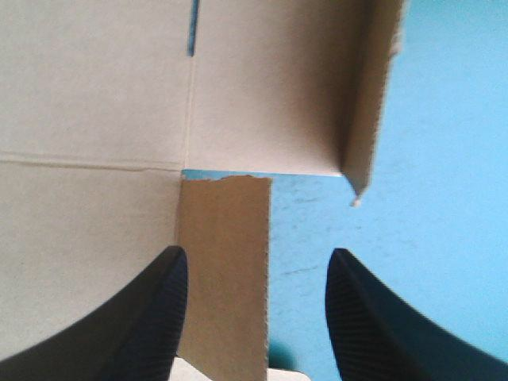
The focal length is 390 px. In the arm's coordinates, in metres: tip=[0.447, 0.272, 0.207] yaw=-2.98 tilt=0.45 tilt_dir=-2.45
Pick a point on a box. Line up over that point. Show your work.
Box: pixel (109, 109)
Spot straight below the gripper: (196, 217)
Offset right in the picture ≈ -0.036 m
Offset up in the picture ≈ 0.051 m
Picture right, in the arm's axes = (cos(yaw), sin(yaw)) = (cos(-2.98), sin(-2.98)) = (-0.987, -0.161)
Picture up, in the arm's axes = (-sin(yaw), cos(yaw)) = (0.161, -0.987)
Move = offset right * picture right + offset up * picture up = -0.036 * (-0.987, -0.161) + 0.051 * (0.161, -0.987) = (0.044, -0.045) m
Goal = tip + move = (0.447, 0.272) + (0.044, -0.045) = (0.491, 0.227) m
Length of the move = sqrt(0.044^2 + (-0.045)^2) = 0.063 m
Lined up before moving (within 0.02 m)? 0.063 >= 0.02, so no
